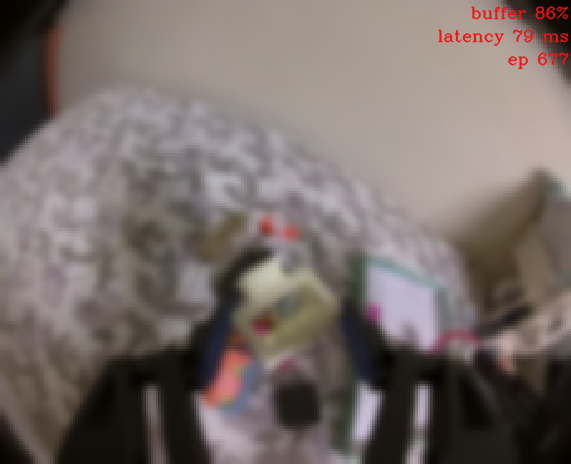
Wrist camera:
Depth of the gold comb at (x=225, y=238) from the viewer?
265 mm
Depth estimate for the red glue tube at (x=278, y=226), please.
300 mm
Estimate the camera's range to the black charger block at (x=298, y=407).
179 mm
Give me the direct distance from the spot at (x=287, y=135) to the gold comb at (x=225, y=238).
323 mm
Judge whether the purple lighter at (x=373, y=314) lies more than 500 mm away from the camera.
No
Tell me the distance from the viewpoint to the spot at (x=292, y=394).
188 mm
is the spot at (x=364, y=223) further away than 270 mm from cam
Yes
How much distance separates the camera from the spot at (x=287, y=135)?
461 mm
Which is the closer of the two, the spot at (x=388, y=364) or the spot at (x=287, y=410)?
The spot at (x=388, y=364)
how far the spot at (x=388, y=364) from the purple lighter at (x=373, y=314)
247 mm
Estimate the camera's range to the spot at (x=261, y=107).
426 mm
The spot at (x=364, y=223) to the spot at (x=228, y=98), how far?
423 mm
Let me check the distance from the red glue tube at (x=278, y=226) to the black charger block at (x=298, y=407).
226 mm
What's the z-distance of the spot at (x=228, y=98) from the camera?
425 mm
